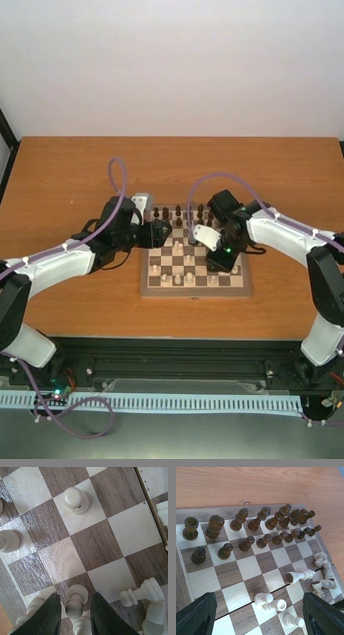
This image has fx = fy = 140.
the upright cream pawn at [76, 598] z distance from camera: 9.1 cm
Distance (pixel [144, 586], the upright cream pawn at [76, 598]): 4.6 cm
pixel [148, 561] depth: 10.2 cm
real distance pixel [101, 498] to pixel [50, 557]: 5.7 cm
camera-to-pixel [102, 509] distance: 9.8 cm
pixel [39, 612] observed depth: 6.1 cm
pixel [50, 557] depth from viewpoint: 10.8 cm
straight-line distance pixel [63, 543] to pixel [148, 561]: 6.3 cm
